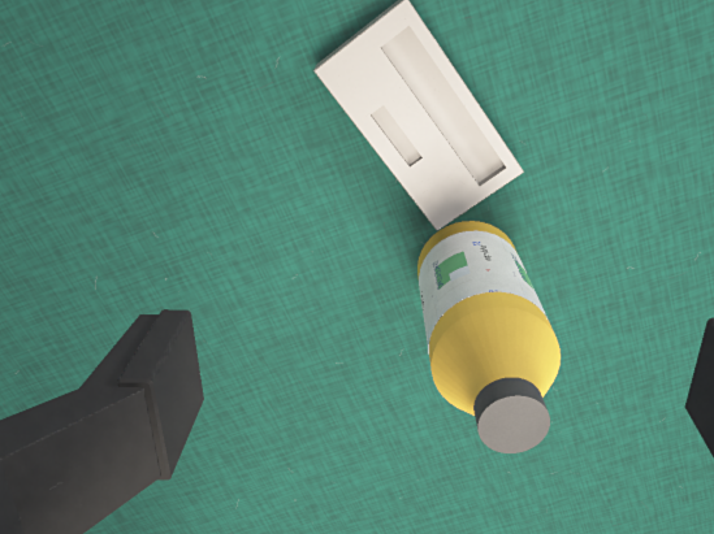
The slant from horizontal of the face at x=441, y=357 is 60 degrees.
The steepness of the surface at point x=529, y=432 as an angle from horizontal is 0 degrees.
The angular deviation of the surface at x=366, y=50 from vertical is 90 degrees.
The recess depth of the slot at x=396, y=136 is 0.004 meters.
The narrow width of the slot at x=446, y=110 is 0.018 meters.
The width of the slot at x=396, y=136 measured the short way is 0.009 meters.
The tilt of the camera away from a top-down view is 26 degrees.
